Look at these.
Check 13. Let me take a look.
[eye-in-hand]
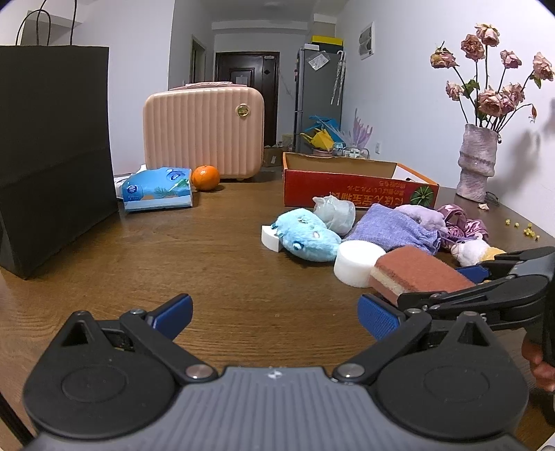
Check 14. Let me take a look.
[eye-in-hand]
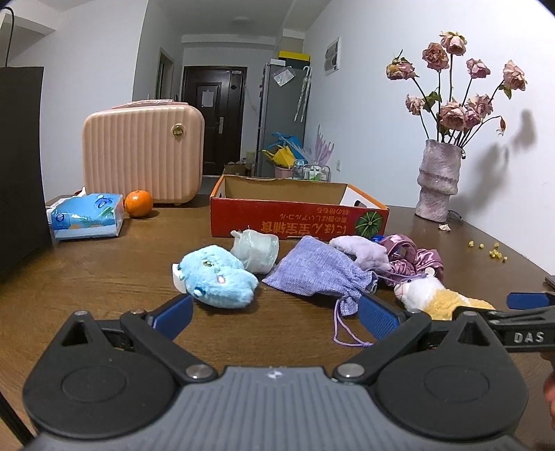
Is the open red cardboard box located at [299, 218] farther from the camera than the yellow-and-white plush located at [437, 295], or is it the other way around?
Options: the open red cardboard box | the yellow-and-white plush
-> the open red cardboard box
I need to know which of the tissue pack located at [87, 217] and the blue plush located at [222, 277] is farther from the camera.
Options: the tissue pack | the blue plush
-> the tissue pack
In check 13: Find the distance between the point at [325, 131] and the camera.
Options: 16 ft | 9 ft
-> 9 ft
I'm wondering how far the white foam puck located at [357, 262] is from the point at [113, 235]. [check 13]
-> 1 ft
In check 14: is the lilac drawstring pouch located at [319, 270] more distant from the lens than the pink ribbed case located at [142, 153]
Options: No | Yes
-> No
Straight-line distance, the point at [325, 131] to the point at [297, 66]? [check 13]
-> 3 ft
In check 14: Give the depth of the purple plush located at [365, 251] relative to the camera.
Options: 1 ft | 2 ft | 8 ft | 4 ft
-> 1 ft
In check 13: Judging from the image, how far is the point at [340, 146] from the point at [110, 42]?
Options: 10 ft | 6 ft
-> 10 ft
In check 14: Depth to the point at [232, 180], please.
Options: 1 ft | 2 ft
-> 2 ft
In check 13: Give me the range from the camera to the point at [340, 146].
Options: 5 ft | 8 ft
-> 8 ft
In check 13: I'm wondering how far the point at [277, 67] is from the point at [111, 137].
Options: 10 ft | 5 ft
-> 10 ft
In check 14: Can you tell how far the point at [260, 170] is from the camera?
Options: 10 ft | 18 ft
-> 10 ft
